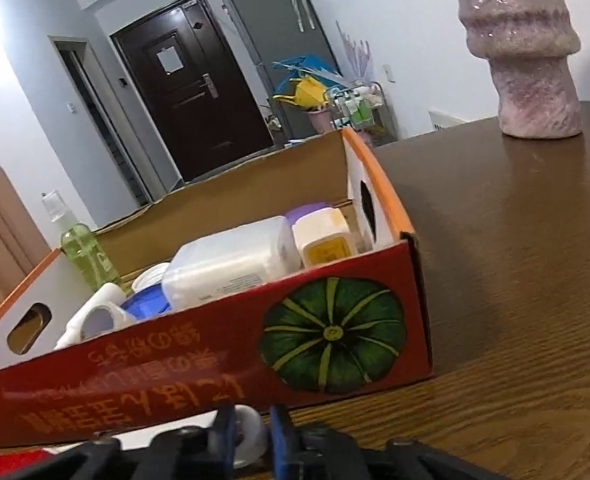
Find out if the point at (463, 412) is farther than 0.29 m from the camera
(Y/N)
N
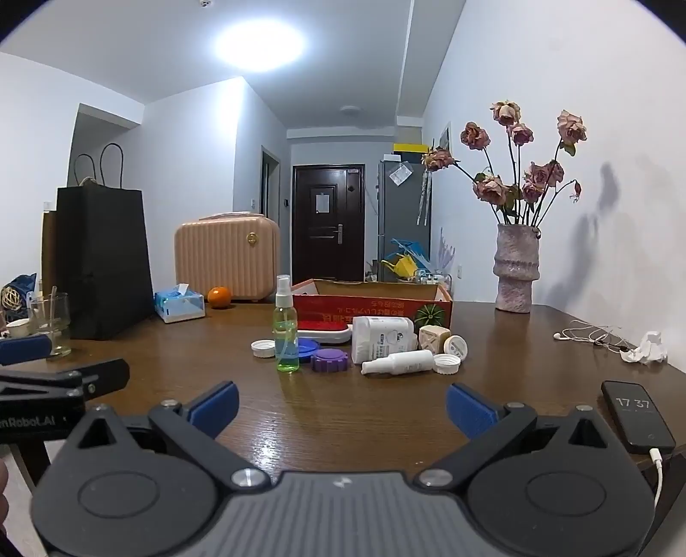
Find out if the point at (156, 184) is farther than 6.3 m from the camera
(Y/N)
N
